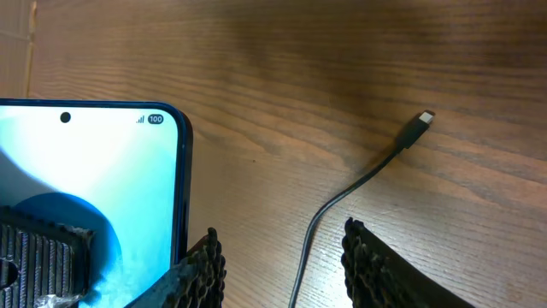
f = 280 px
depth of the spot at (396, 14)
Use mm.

Approximately 215mm.

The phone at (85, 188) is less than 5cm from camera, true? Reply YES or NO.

NO

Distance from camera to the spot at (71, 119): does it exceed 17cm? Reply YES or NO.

NO

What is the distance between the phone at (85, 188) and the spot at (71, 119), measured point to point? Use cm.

That's roughly 2.2cm.

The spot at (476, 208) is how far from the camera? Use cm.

18.6cm or so.

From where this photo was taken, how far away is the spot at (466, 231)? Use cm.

Somewhere near 18.9cm.

